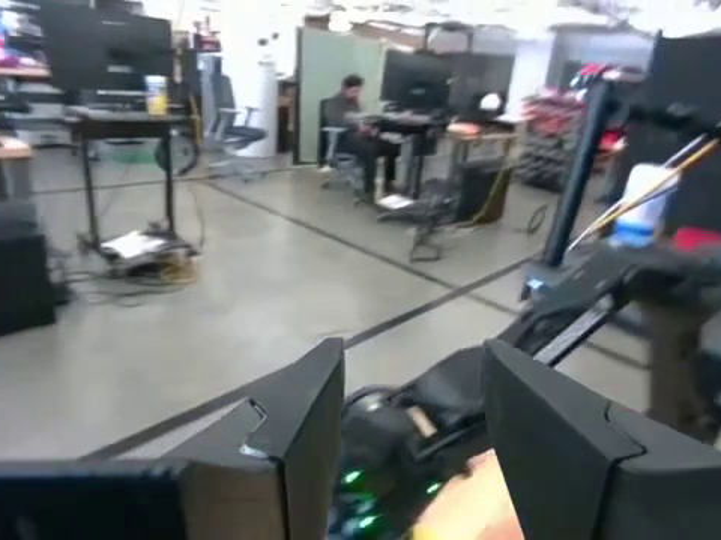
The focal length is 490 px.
Q: What distance is pixel (x=410, y=254) from the camera at?
A: Around 379 centimetres.
Q: Checking: how far is pixel (x=95, y=77) from my camera right now?
A: Around 264 centimetres.
Q: Could you figure out which of pixel (x=679, y=291) and pixel (x=499, y=210) is farther away?
A: Pixel (x=499, y=210).
Q: Please tell me the depth of pixel (x=15, y=426) as seen from the camera.
A: Around 181 centimetres.
